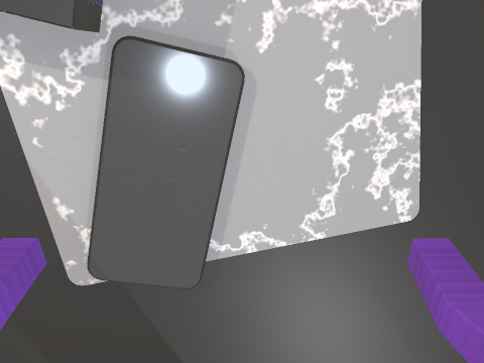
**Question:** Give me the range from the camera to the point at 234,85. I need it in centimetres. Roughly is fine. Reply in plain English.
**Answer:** Looking through the camera, the point at 234,85 is about 23 centimetres away.

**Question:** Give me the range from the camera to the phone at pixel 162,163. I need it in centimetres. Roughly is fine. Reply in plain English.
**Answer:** Looking through the camera, the phone at pixel 162,163 is about 24 centimetres away.

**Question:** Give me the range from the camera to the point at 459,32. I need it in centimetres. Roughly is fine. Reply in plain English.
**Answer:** Looking through the camera, the point at 459,32 is about 25 centimetres away.

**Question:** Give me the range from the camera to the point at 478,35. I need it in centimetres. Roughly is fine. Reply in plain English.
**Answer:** Looking through the camera, the point at 478,35 is about 25 centimetres away.

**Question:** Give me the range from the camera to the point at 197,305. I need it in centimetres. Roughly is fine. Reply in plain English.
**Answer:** Looking through the camera, the point at 197,305 is about 29 centimetres away.

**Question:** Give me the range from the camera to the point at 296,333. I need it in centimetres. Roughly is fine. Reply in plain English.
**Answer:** Looking through the camera, the point at 296,333 is about 31 centimetres away.

